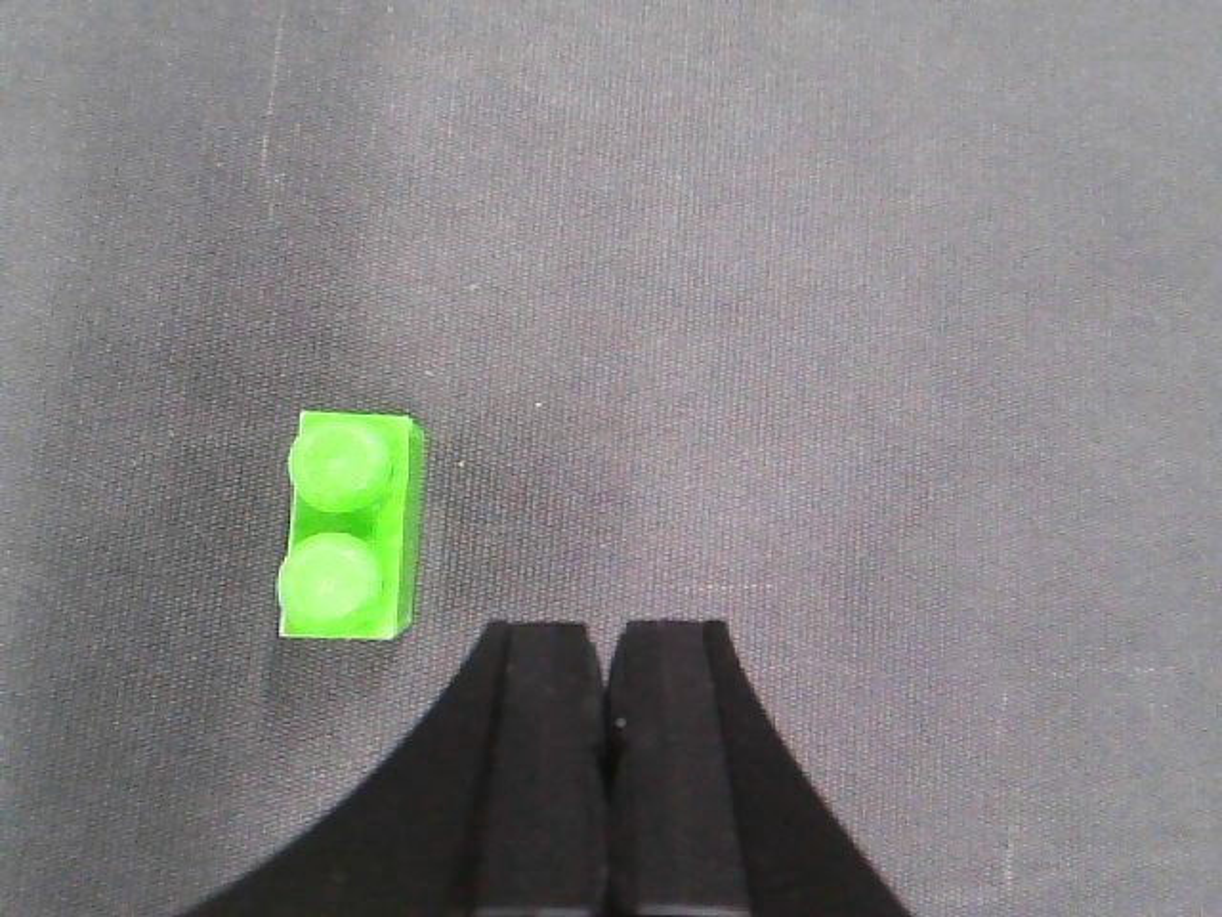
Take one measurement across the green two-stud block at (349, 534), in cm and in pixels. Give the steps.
Real span ≈ 5.9 cm
Endpoints: (342, 639), (359, 412)
Apparent span = √((359 − 342)² + (639 − 412)²) = 228 px
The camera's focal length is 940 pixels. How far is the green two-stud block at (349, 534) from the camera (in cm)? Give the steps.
Distance from the camera = focal length × real span / apparent span = 940 × 5.9 / 228 = 24.3 cm
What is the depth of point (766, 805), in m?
0.078
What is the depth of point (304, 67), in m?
0.306
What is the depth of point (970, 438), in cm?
30.8
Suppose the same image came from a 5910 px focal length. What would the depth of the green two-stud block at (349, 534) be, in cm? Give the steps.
Distance from the camera = focal length × real span / apparent span = 5910 × 5.9 / 228 = 152.9 cm
